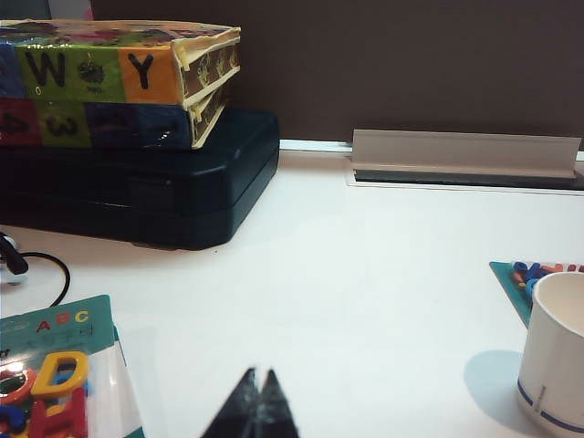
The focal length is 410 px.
Say which is nearer to the lens: the surface at (523, 54) or the surface at (261, 159). Use a full sentence. Answer: Of the surface at (523, 54) and the surface at (261, 159), nearest the camera position is the surface at (261, 159).
Estimate the distance between the camera and the surface at (483, 77). Use a full sentence. Answer: From the viewpoint of this photo, the surface at (483, 77) is 664 mm away.
What's the camera's distance to the surface at (544, 108)? Use a full sentence. Answer: Measured from the camera, the surface at (544, 108) is 685 mm away.
Need to know the nearer one: the surface at (386, 143) or the surface at (517, 213). Use a full sentence. Answer: Of the surface at (386, 143) and the surface at (517, 213), the shallower in depth is the surface at (517, 213).
is the surface at (449, 102) closer than 400 mm to the camera
Reply YES or NO. Answer: NO
Between the surface at (517, 213) and the surface at (523, 54), what's the distance? Use a full sentence. Answer: The Euclidean distance from the surface at (517, 213) to the surface at (523, 54) measures 275 mm.
The surface at (483, 77) to the surface at (544, 108), how far? Use a full sentence. Answer: The real-world distance between the surface at (483, 77) and the surface at (544, 108) is approximately 120 mm.
